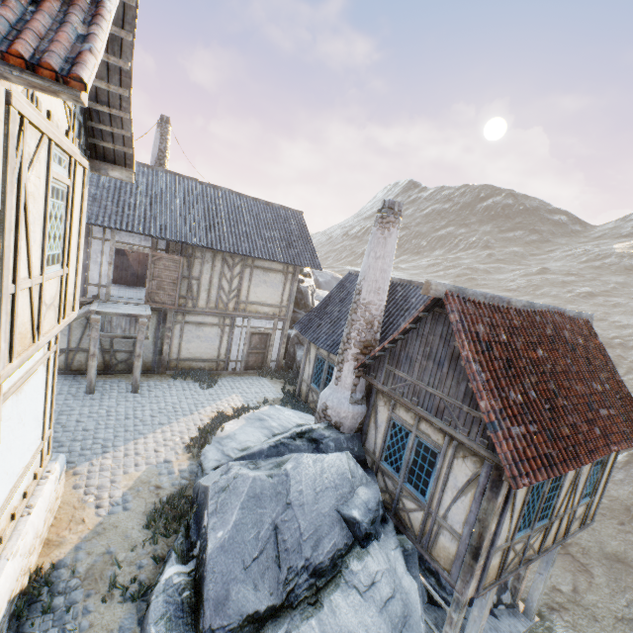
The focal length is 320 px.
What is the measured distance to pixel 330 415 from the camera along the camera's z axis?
9.36m

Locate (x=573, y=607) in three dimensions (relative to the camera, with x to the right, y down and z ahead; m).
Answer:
(13.27, 15.06, 16.36)

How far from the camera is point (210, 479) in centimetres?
701

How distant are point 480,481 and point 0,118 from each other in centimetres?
868

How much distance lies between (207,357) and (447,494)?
37.7ft

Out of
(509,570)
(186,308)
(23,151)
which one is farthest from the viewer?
(186,308)

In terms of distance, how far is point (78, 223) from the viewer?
596 centimetres

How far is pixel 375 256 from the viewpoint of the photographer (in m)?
8.90

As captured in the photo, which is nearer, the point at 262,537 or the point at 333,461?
the point at 262,537

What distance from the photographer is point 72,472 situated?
301 inches

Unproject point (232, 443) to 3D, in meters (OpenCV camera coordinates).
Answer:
(-2.44, 3.72, 9.26)

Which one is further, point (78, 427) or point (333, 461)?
point (78, 427)

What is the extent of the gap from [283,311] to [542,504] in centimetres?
1229

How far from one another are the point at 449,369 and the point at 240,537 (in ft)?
17.2

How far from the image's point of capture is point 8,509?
4824 mm

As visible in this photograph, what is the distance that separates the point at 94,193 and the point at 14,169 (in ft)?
35.2

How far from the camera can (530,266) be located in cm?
7112

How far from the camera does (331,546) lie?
637 cm

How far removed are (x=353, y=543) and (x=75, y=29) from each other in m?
8.96

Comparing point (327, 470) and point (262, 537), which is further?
point (327, 470)

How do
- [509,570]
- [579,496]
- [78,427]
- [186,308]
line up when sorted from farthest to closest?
[186,308] > [78,427] > [579,496] > [509,570]

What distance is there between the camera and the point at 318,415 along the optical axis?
32.1 ft

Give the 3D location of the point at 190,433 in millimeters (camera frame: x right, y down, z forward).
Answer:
(-4022, 3738, 10094)
